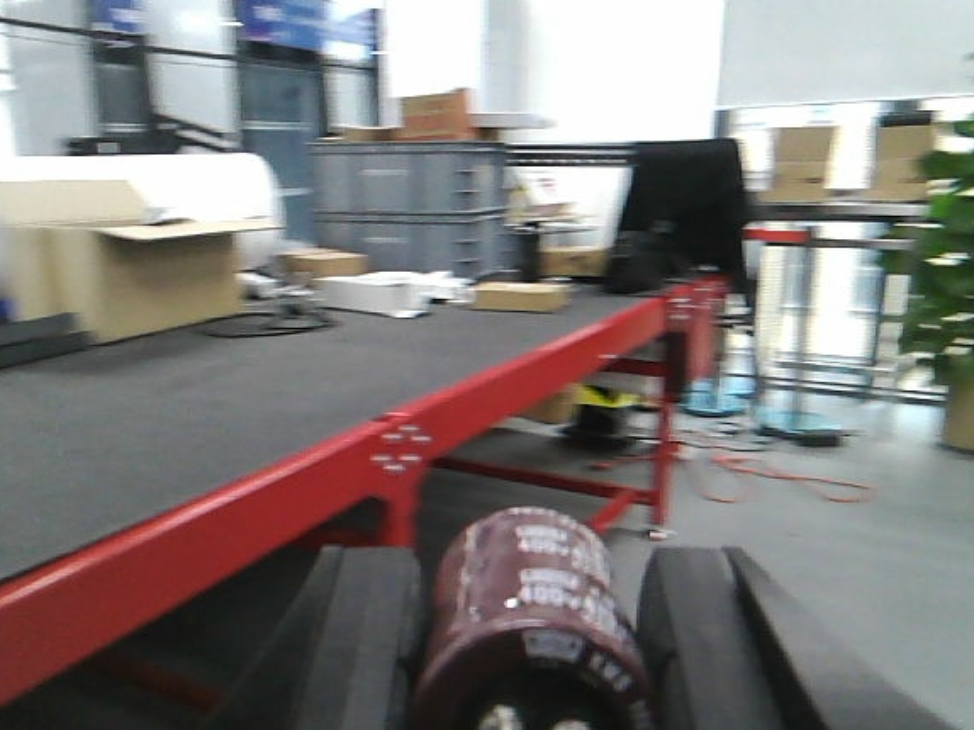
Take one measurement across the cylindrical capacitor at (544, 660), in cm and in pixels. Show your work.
Actual span ≈ 2.6 cm
Edge pixels: (423, 660), (642, 660)
Span in the image = 642 − 423 = 219 px
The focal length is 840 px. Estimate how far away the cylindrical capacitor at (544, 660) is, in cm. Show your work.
Distance from the camera = focal length × actual span ÷ span in the image = 840 × 2.6 ÷ 219 = 10.0 cm
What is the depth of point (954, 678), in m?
1.782
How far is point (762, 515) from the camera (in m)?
2.579
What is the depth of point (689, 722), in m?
0.084
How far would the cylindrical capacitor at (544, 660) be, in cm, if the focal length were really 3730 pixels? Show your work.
Distance from the camera = focal length × actual span ÷ span in the image = 3730 × 2.6 ÷ 219 = 44.3 cm
